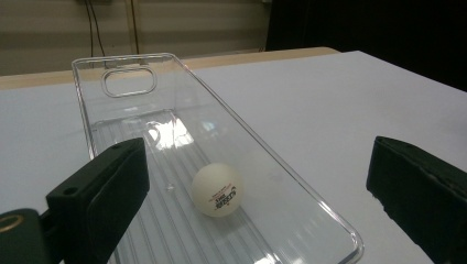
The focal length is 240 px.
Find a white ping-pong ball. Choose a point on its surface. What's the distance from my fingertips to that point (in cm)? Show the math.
Where the fingertips would meet: at (254, 148), depth ≈ 11.4 cm
White ping-pong ball: at (218, 180), depth ≈ 17.2 cm
Ahead = object depth - fingertip depth = 17.2 - 11.4 = 5.8 cm
Right of the fingertips ≈ -2.0 cm
Down from the fingertips ≈ 2.8 cm
Straight-line distance = sqrt(ahead^2 + right^2 + down^2) = sqrt(5.8^2 + (-2.0)^2 + 2.8^2) = 6.7 cm
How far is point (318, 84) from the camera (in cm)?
43.6
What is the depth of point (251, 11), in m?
1.68
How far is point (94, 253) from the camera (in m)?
0.06
